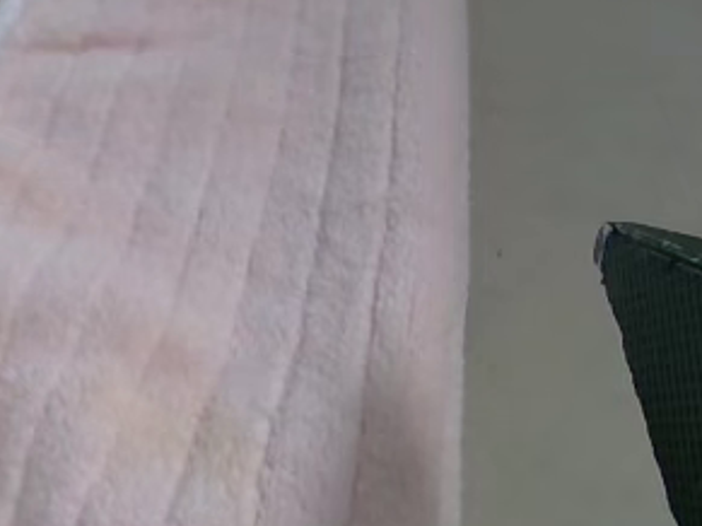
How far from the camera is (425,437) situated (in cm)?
15.2

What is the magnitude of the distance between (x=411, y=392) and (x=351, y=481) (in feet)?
0.061

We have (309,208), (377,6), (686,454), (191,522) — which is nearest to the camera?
(686,454)

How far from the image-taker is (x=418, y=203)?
18.0 centimetres

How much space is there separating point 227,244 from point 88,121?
0.154ft

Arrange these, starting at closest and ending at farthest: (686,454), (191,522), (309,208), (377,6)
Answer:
1. (686,454)
2. (191,522)
3. (309,208)
4. (377,6)

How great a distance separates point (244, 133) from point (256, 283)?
0.039 metres

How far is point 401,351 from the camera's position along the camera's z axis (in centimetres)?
16.0

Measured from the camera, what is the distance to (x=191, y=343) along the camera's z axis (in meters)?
0.153

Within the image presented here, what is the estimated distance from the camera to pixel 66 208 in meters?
0.173

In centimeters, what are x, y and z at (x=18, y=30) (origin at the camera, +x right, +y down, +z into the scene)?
(-7.9, -5.5, 21.4)

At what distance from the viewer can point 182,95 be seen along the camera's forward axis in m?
0.196

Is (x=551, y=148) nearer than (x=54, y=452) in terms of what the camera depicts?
No

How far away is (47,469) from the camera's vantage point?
14.1 centimetres

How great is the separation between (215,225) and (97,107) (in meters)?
0.044

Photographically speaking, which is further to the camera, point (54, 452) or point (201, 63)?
point (201, 63)

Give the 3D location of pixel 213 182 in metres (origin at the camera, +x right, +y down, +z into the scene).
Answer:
(-0.026, -0.015, 0.178)

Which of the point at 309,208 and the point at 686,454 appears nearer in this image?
the point at 686,454

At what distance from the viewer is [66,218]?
17.1cm

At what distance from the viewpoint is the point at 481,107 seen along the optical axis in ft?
0.685

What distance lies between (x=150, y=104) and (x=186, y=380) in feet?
0.228

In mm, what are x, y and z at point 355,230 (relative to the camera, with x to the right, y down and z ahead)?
(0, -6, 173)
